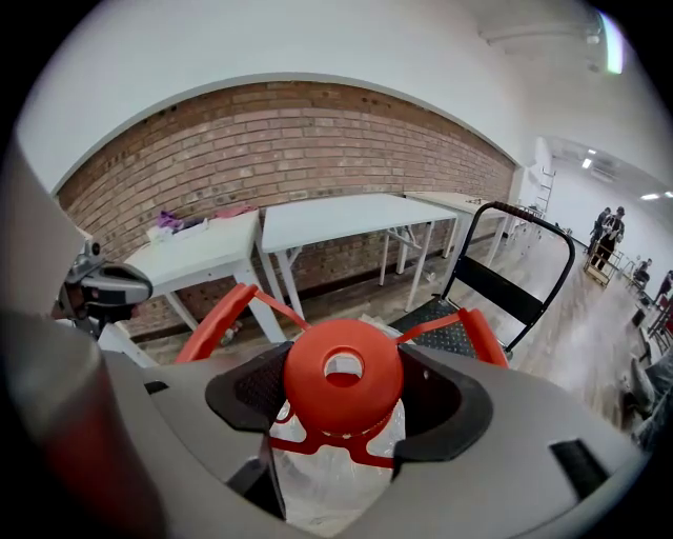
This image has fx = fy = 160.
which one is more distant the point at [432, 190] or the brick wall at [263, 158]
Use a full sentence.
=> Comparing how far the point at [432, 190] and the brick wall at [263, 158] are from the camera, the farther is the point at [432, 190].
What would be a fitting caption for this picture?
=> Gripper holding a red object indoors
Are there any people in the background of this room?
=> Yes, over on the right.
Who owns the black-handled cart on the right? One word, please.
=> Unknown
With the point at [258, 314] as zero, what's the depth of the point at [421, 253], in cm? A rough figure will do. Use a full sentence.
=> Relative to the point at [258, 314], the point at [421, 253] is further back by 35 centimetres.
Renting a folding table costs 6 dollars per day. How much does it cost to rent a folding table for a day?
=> 6 dollars
